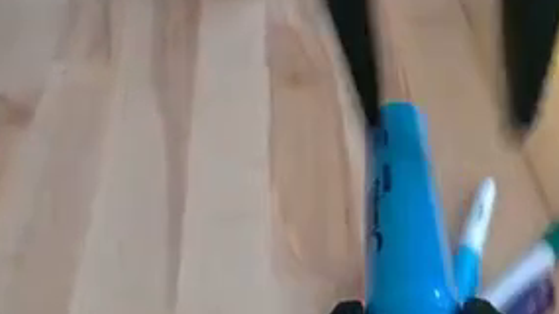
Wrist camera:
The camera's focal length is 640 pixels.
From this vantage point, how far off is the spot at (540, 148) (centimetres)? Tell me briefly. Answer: The camera is separated from the spot at (540, 148) by 35.1 centimetres.
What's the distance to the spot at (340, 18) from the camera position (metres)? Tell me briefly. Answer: The distance between the lens and the spot at (340, 18) is 0.136 metres.
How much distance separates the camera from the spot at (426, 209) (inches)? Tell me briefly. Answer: The depth of the spot at (426, 209) is 5.0 inches.
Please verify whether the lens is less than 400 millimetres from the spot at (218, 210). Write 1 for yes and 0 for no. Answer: 1
